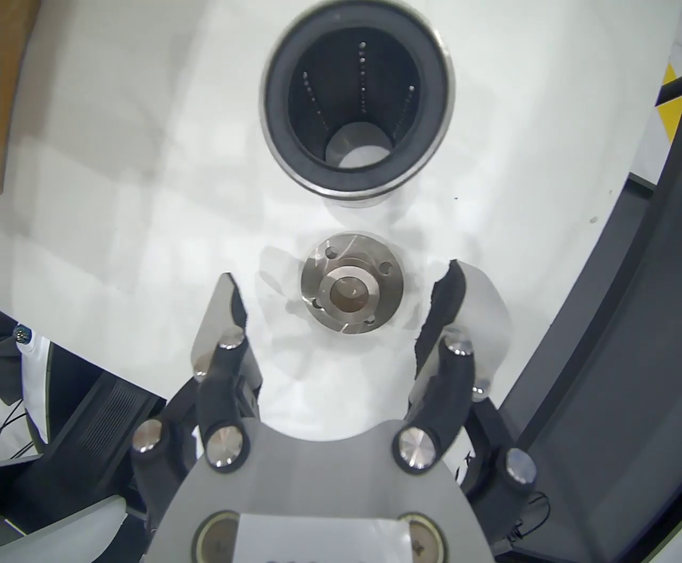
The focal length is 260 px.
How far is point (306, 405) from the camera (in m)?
0.171
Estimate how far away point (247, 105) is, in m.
0.135
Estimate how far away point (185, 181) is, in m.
0.149
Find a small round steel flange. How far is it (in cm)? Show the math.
Location: (351, 290)
Opposite edges: (301, 283), (403, 283)
Size in pixels = 403 - 301 = 102 px
Actual size ≈ 5.5 cm
Depth = focal length * actual size / size in pixels = 260 * 5.5 / 102 = 14.0 cm
